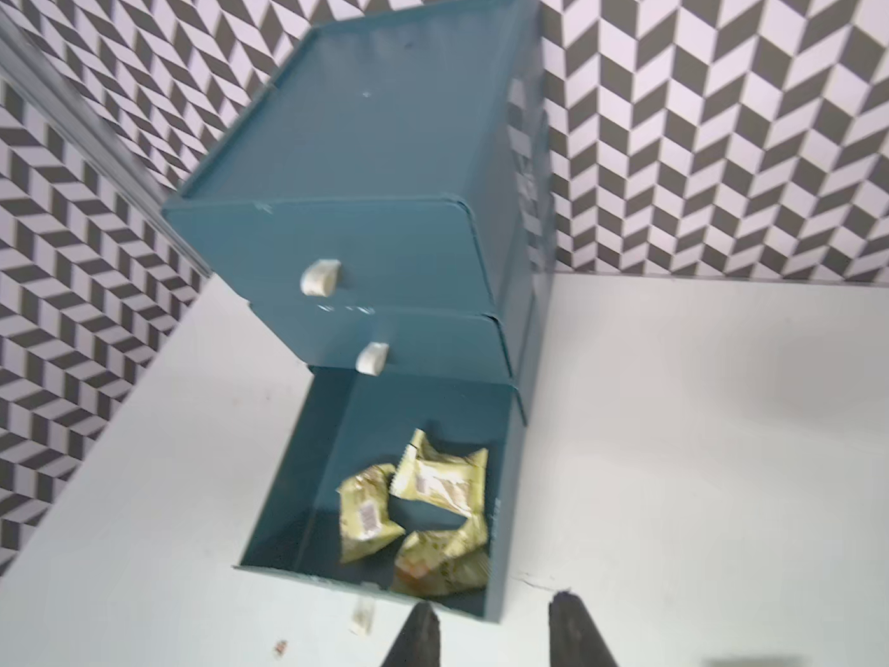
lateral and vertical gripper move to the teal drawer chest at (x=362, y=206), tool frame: left by 52 mm / up by 62 mm
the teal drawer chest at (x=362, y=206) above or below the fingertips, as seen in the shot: above
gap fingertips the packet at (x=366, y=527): 254 mm
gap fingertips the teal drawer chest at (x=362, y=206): 165 mm
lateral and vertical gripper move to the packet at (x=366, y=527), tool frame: left by 79 mm / down by 162 mm
